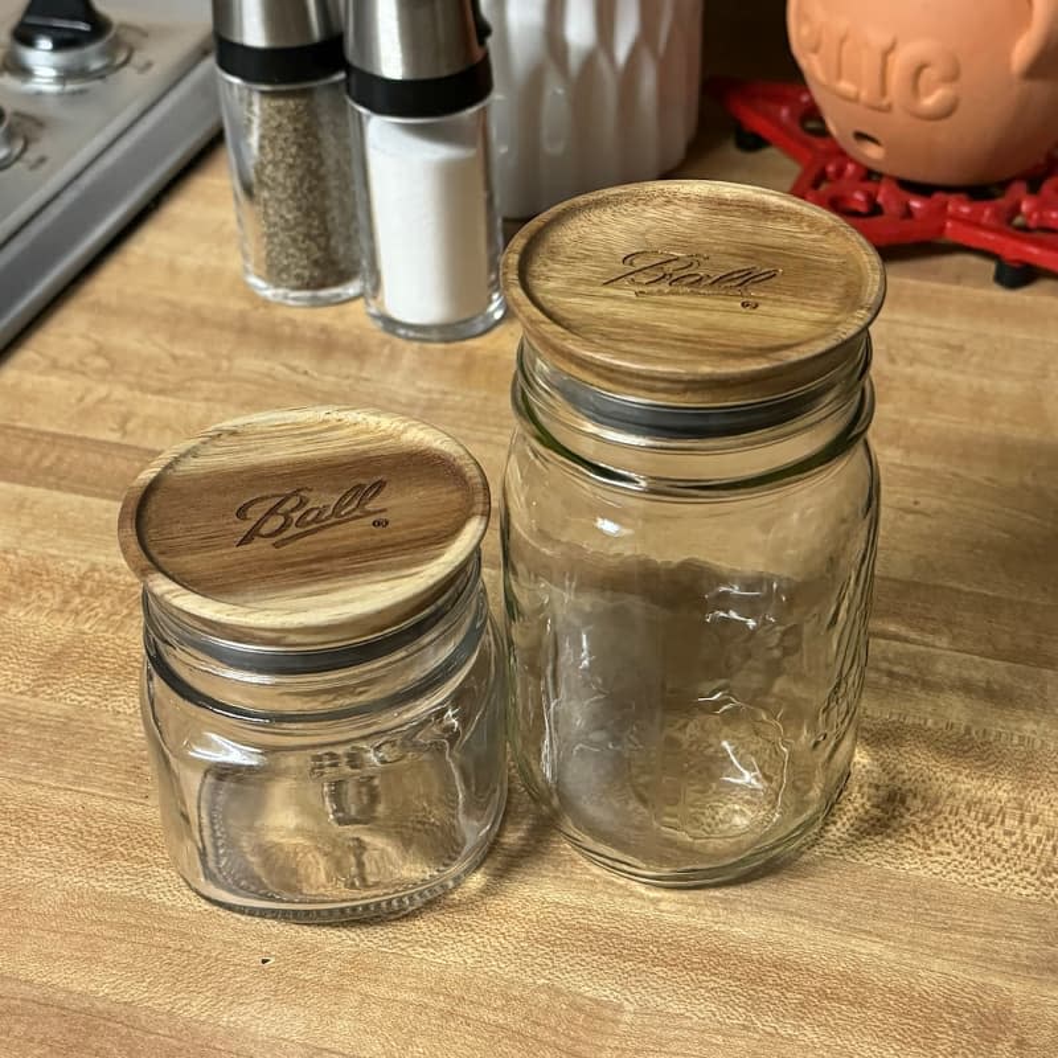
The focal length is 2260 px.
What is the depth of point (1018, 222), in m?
0.87
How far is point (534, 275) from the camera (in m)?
0.56
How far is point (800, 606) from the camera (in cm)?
62.5
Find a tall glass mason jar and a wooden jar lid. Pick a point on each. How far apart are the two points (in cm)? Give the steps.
Tall glass mason jar: at (692, 520), depth ≈ 59.7 cm
Wooden jar lid: at (693, 291), depth ≈ 55.4 cm
Gap in the image plane ≈ 5.6 cm
Depth gap = 59.7 − 55.4 = 4.3 cm
Straight-line distance = √(gap in the image plane² + depth gap²) = √(5.6² + 4.3²) = 7.1 cm
